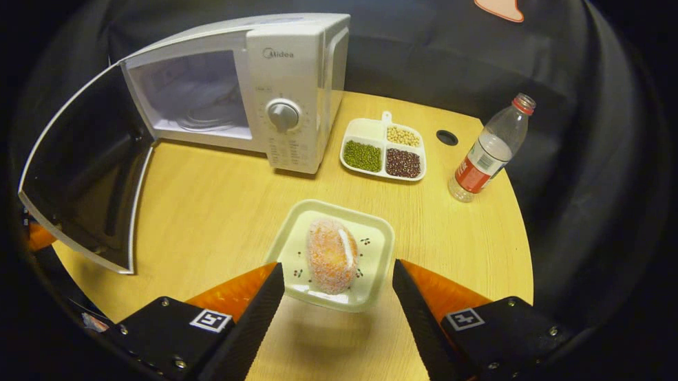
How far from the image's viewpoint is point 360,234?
306mm

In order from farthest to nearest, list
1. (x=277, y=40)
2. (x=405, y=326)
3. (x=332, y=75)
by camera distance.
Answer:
1. (x=332, y=75)
2. (x=405, y=326)
3. (x=277, y=40)

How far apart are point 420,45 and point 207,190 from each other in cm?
56.7

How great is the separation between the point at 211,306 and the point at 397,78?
57.8 cm

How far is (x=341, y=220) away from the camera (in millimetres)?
320

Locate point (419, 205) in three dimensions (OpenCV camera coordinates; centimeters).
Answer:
(12.9, 3.0, 33.7)

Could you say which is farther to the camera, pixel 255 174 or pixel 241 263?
pixel 255 174

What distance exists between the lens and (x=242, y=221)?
303 mm

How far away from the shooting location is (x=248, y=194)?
331 millimetres

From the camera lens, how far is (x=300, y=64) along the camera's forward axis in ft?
0.607

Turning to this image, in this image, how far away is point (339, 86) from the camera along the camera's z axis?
0.373 m

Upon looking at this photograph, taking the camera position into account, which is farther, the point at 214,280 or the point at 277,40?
the point at 214,280

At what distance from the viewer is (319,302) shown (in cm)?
24.4

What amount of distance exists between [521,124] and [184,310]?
1.180 feet

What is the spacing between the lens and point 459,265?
274 mm

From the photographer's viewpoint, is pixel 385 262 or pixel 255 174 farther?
pixel 255 174

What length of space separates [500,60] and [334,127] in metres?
0.486

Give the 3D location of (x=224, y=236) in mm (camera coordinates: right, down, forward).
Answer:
(-167, 80, 284)

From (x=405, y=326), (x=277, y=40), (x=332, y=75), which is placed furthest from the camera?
(x=332, y=75)

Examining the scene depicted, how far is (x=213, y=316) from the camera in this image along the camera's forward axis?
0.069m

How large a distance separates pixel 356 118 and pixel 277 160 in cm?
21.4

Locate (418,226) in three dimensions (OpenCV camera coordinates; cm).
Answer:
(12.1, 6.4, 31.4)

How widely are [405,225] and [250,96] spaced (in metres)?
0.305
